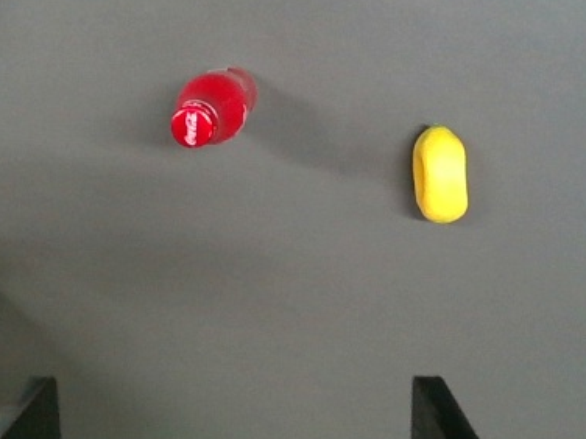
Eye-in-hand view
1. So is the spot at (250, 41) further from the camera than 40cm, would you say? Answer yes or no.
yes
2. What depth would a depth sensor at the camera report for the spot at (268, 128)?
54.5cm or so.
3. Need depth of the spot at (78, 125) from the camera.
Maybe 54.5cm.
4. Is the spot at (518, 408) or the spot at (268, 56) the nearer one?
The spot at (268, 56) sits closer.
